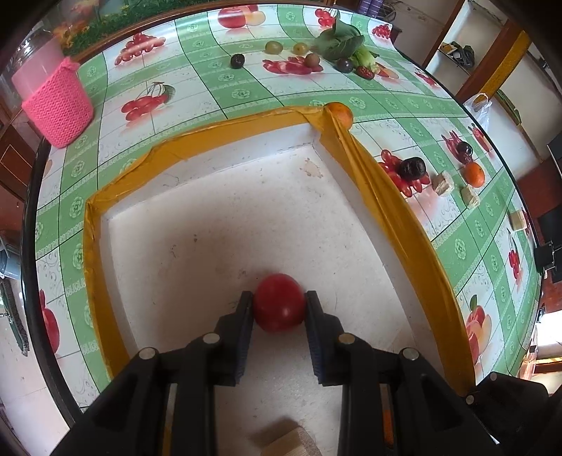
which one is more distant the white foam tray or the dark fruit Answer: The dark fruit
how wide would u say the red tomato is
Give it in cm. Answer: 2.7 cm
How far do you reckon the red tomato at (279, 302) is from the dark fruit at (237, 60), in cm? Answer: 27.9 cm
